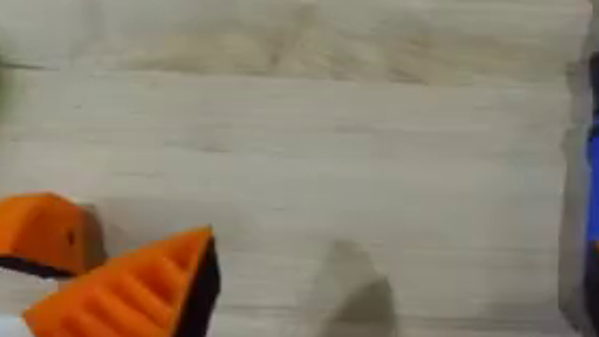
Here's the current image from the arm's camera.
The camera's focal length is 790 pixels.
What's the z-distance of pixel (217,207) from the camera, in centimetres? 44 centimetres
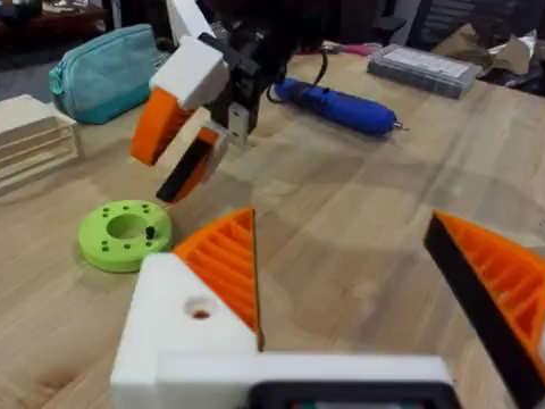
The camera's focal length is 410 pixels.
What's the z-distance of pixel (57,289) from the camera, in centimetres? 34 centimetres
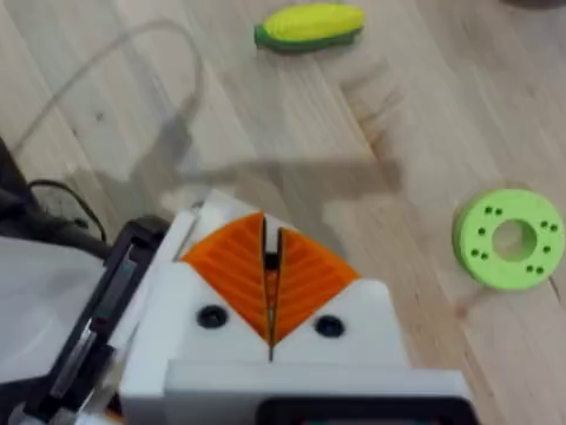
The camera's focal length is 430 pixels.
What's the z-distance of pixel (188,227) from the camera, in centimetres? 20 centimetres
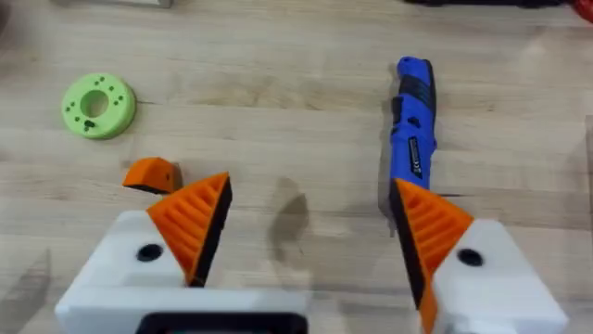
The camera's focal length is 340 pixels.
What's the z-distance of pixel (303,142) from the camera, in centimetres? 44 centimetres
